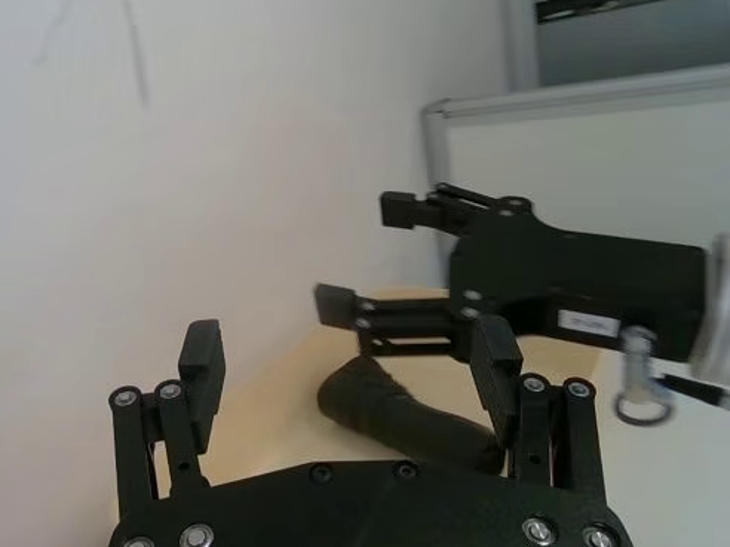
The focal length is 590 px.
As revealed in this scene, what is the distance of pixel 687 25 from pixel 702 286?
79.7 cm

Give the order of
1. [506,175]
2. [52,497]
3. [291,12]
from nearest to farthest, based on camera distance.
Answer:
[52,497], [291,12], [506,175]

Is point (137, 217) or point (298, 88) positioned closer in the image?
point (137, 217)

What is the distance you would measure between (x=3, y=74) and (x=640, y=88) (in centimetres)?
61.3

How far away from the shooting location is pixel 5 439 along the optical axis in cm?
37.3

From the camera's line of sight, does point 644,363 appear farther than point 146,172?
No

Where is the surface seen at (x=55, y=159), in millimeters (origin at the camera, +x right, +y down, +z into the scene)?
(-208, -77, 381)

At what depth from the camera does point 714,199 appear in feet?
2.195

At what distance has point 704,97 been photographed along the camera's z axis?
633 mm

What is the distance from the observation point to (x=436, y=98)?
0.811 m

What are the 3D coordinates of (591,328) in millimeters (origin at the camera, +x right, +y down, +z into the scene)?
(87, 21, 229)

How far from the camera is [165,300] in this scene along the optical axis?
47.3 centimetres

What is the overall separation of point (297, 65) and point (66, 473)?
0.413 meters

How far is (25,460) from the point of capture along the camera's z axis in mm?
386

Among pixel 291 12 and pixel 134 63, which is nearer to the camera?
pixel 134 63

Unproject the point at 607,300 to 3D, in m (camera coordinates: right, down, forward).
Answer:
(0.090, 0.010, 0.221)

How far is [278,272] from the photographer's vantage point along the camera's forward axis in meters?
0.583

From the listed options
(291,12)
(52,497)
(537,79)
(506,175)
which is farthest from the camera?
(537,79)

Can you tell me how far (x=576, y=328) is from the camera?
0.231m

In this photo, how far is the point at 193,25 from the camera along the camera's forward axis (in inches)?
18.01

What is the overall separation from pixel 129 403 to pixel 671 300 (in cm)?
18.8

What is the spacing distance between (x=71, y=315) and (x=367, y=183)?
1.255ft

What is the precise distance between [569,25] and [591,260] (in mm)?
825
